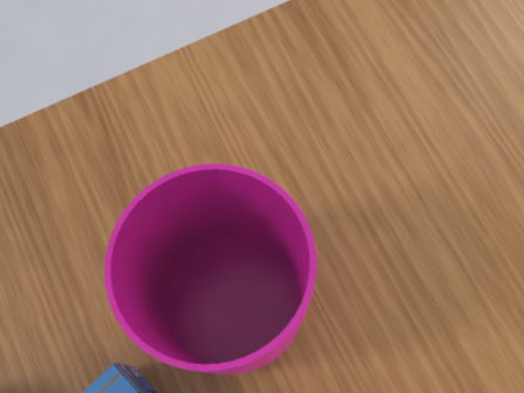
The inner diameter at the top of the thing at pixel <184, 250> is 74 mm.
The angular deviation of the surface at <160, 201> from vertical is 1 degree.
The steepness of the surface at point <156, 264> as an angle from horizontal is 88 degrees.
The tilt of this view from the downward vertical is 20 degrees.
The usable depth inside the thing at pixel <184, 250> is 87 mm.
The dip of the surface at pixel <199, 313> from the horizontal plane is 0 degrees.
